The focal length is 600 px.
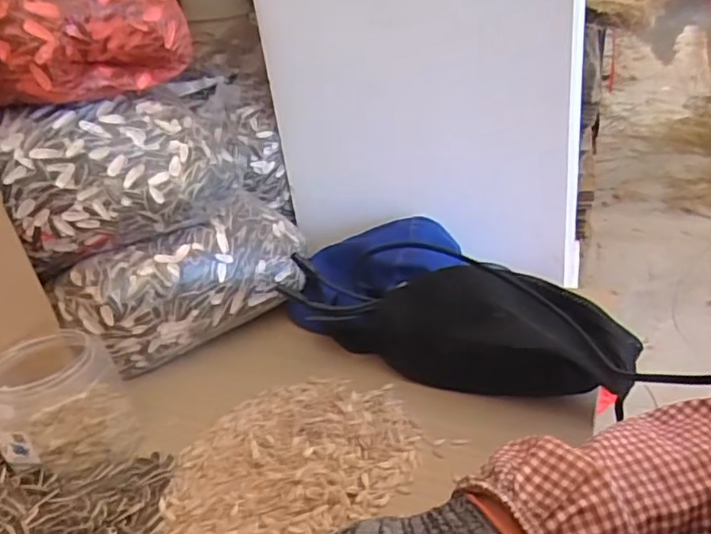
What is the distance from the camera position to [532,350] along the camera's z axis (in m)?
0.54

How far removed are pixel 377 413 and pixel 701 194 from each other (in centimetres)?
189.6

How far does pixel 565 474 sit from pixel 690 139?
2552 millimetres

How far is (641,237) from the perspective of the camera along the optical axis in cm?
182.7

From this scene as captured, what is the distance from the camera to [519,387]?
1.797 ft

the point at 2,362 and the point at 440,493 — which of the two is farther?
the point at 2,362

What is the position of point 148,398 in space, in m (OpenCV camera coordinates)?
(-0.207, 0.133, 0.622)

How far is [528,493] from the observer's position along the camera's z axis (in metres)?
0.29

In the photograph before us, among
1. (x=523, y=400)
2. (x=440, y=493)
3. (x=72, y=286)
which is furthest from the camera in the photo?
(x=72, y=286)

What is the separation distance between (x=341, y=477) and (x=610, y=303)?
3.943 feet

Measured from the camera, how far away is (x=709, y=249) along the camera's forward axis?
1.70 metres

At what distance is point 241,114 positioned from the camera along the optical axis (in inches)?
31.22

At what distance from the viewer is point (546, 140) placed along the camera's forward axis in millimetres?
1349

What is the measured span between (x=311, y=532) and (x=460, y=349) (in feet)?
0.68

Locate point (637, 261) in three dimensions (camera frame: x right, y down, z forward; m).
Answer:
(0.819, -0.016, 1.683)

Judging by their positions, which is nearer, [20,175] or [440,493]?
[440,493]

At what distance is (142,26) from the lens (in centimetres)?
57.1

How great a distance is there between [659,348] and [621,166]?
1.12m

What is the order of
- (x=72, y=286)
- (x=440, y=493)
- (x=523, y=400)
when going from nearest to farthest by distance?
1. (x=440, y=493)
2. (x=523, y=400)
3. (x=72, y=286)

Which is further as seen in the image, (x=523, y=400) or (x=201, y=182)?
(x=201, y=182)

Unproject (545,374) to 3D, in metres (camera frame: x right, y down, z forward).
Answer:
(0.173, 0.098, 0.535)

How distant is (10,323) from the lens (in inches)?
23.78

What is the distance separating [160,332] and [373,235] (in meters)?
0.27
